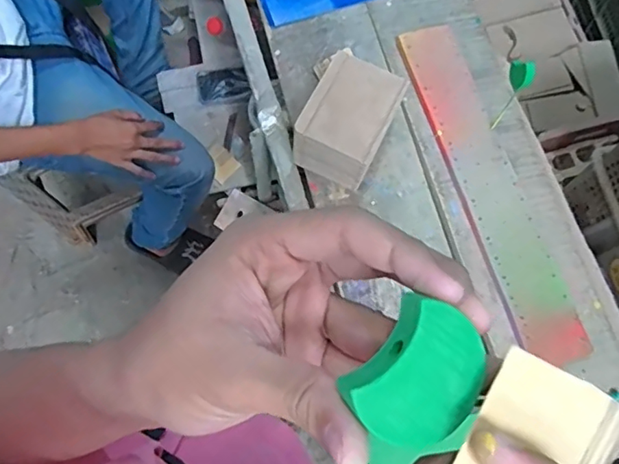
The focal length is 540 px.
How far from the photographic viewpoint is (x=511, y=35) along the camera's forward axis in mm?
1459

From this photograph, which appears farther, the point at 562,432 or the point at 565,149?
the point at 565,149

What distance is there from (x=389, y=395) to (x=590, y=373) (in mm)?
715

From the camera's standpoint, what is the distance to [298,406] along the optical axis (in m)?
0.163

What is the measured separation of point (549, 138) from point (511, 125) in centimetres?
39.8

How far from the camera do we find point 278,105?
875 mm

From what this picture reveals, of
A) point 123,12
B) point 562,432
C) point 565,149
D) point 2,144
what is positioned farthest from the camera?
point 565,149

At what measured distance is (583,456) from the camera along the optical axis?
14.7 cm

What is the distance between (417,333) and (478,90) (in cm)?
78.9

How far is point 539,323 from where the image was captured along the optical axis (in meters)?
0.736

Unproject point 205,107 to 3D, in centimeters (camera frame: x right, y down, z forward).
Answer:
(-23.6, -28.4, 122.1)

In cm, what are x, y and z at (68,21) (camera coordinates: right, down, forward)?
(-45.6, -39.9, 101.5)

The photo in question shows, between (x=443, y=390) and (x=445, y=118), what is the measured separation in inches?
28.73

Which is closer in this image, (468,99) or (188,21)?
(468,99)

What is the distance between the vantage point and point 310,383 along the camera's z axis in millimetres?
165

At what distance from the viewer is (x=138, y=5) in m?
1.112

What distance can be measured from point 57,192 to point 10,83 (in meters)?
0.735

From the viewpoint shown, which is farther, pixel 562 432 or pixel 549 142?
pixel 549 142

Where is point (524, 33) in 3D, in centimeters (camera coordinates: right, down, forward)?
(58.2, -53.6, 145.7)

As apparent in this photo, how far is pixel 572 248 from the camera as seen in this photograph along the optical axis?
0.803m

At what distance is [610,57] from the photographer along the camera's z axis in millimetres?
1394

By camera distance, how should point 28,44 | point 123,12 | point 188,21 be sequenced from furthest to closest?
point 188,21 → point 123,12 → point 28,44

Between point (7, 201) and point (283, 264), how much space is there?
161.7 centimetres
